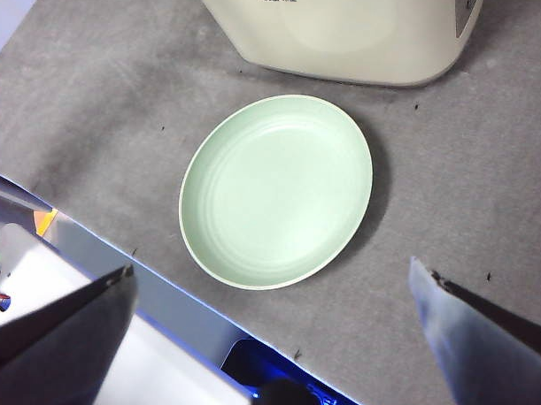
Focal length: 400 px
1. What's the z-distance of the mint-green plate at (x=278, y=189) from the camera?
Somewhere near 392 mm.
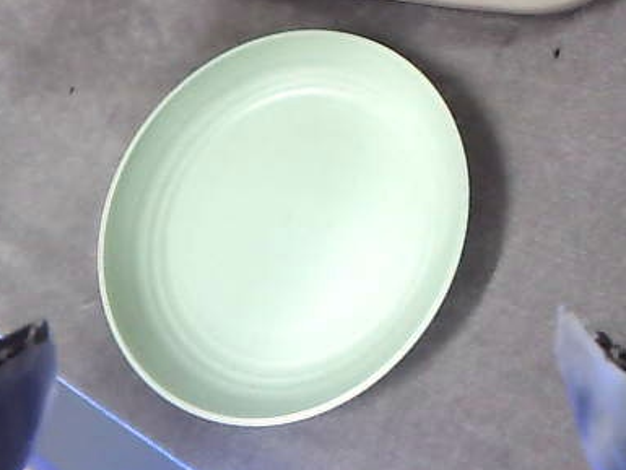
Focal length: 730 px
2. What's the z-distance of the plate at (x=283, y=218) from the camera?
Somewhere near 370 mm.
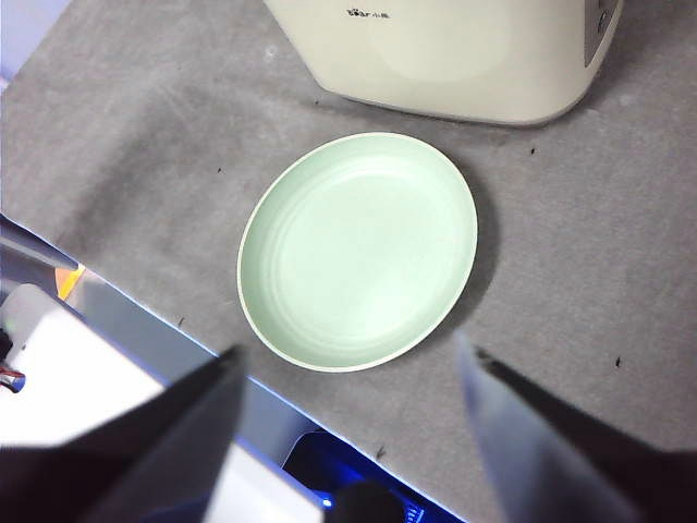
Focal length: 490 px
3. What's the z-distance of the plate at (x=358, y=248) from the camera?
Somewhere near 392 mm.
